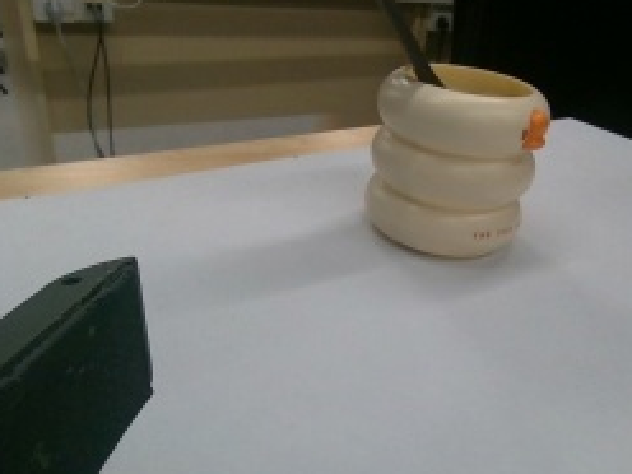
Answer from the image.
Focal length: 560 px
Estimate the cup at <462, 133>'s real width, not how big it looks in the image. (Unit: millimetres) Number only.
95
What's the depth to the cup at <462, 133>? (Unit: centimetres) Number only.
30.0
